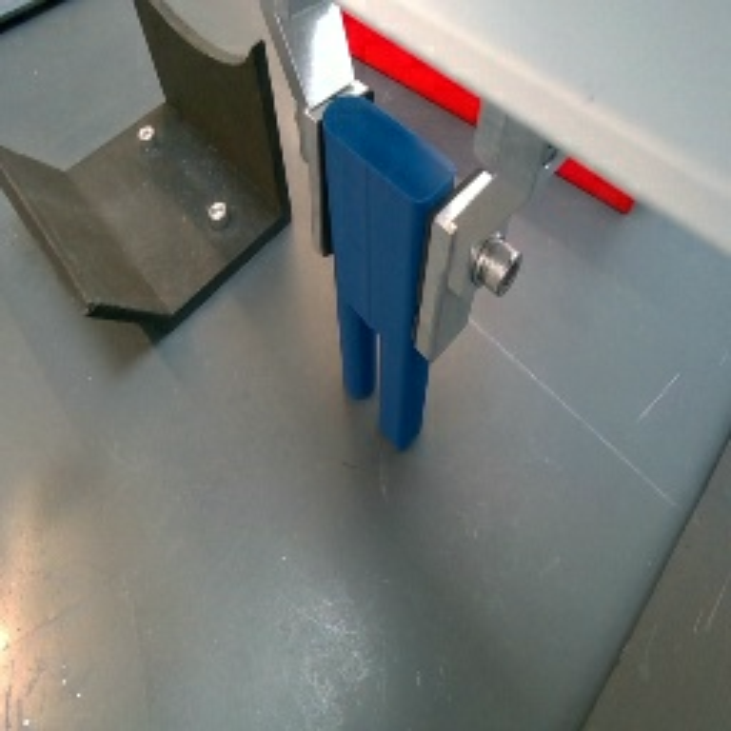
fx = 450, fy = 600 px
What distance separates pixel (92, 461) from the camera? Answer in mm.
I'd estimate 192 millimetres.
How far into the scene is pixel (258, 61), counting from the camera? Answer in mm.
188 millimetres, roughly.
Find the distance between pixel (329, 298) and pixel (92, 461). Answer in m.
I'd say 0.120 metres.
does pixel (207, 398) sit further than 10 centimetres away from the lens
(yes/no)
Yes
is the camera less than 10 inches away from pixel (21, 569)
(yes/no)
Yes
